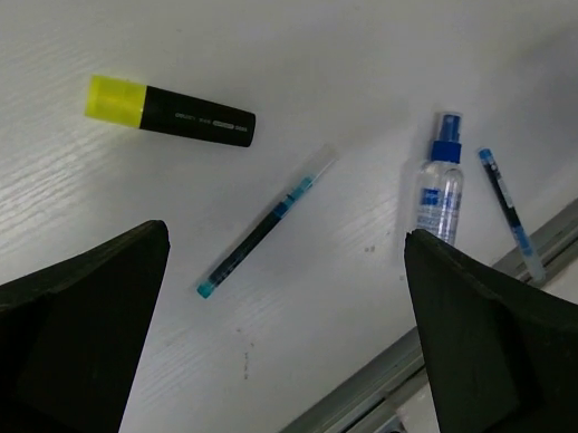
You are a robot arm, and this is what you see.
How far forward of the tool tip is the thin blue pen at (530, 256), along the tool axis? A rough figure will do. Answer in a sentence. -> The gripper's remaining advance to be level with the thin blue pen at (530, 256) is 13 centimetres.
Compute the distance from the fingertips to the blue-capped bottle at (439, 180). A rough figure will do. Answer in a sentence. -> The distance separating the blue-capped bottle at (439, 180) from the fingertips is 23 centimetres.
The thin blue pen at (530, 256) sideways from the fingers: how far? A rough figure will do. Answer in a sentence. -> Taken left-right from the claw, the thin blue pen at (530, 256) is located 22 centimetres to the right.
